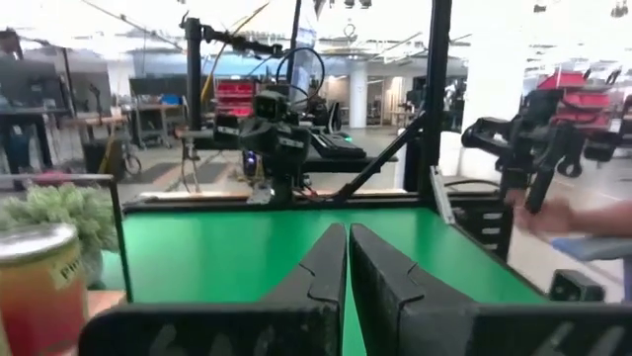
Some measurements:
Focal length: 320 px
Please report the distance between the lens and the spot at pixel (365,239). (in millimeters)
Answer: 90 mm
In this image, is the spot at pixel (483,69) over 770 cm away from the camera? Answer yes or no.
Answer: No
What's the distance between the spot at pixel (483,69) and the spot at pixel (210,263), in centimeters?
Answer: 428.7 cm
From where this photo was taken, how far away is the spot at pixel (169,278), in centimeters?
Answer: 48.0 cm
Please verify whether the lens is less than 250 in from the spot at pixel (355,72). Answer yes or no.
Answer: Yes
